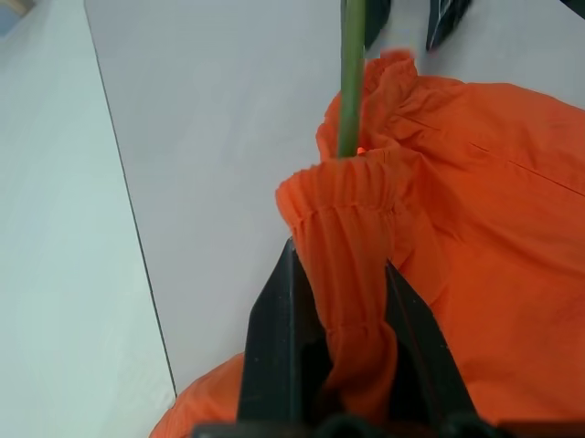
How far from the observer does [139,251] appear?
348 millimetres

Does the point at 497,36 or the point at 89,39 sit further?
the point at 89,39

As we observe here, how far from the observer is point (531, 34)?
247mm

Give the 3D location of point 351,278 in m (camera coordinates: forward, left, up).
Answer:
(0.063, -0.010, -0.010)

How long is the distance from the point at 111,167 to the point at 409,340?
16.27 inches

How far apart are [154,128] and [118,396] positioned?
0.866 feet

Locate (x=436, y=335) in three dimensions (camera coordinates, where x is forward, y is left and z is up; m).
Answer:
(0.063, -0.025, -0.020)

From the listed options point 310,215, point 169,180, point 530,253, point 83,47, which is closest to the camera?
point 310,215

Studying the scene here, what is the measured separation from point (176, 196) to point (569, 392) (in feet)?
1.031

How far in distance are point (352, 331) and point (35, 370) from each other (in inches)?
16.93

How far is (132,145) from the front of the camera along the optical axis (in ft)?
1.301

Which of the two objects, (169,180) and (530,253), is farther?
(169,180)

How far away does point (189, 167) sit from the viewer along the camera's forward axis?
0.349 m

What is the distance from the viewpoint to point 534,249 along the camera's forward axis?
0.552 ft

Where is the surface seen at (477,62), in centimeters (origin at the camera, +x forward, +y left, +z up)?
(25.8, -13.2, 11.3)

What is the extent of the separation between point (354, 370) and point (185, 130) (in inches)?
13.68

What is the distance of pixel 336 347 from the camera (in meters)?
0.061

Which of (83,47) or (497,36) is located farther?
(83,47)

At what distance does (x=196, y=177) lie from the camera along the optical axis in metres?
0.342

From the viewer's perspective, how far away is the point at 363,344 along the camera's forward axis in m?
0.061

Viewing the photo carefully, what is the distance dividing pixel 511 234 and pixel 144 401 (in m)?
0.299

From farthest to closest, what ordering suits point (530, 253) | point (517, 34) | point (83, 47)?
point (83, 47) → point (517, 34) → point (530, 253)

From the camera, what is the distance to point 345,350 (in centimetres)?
6.1
